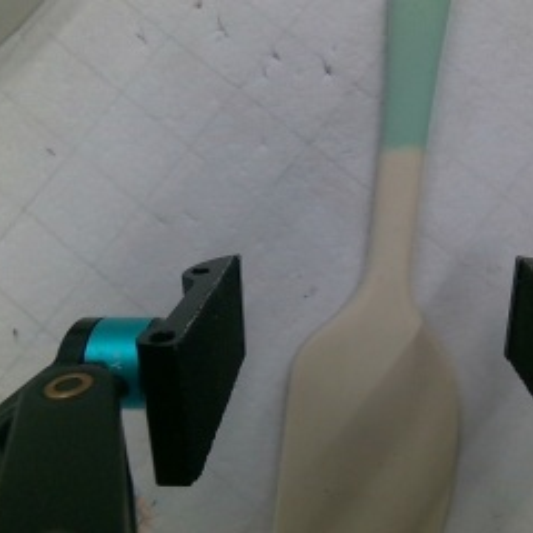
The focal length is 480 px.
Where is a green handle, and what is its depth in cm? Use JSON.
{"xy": [418, 43], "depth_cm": 12.5}
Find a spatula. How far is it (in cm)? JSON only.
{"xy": [371, 409], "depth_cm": 11.7}
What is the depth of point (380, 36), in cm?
12.6
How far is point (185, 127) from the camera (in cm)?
12.5
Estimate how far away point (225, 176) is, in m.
0.12
